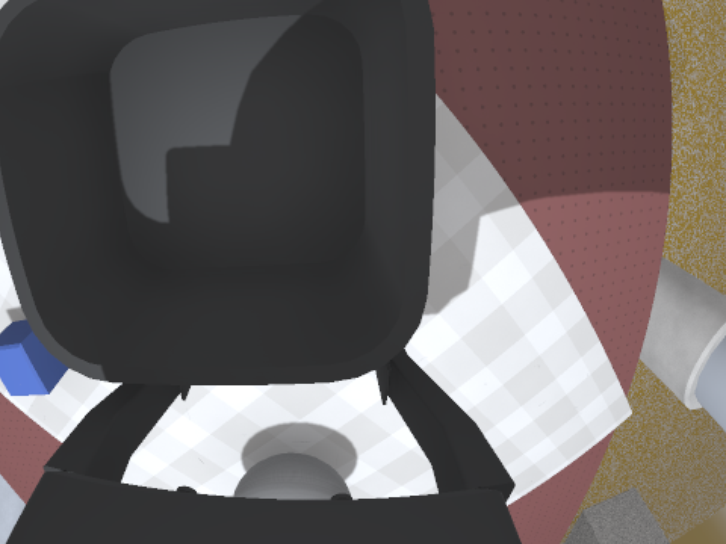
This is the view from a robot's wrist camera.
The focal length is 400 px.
The distance from the camera to the cube seen at [24, 361] is 14.0 centimetres.
The distance from the camera to the bin seen at [214, 183] is 15.1 centimetres.
The distance from the bin seen at [214, 183] to the cube seen at [24, 361] is 12.8 centimetres.
The depth of the point at [354, 463] is 22.8 centimetres.
A straight line from the point at [153, 218] to the point at [524, 345] would be 19.4 centimetres long.
